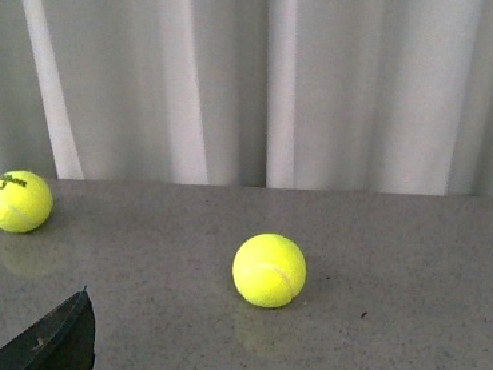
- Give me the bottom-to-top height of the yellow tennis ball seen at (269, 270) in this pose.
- around 6.2 centimetres
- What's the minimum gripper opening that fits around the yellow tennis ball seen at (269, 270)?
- around 6.5 centimetres
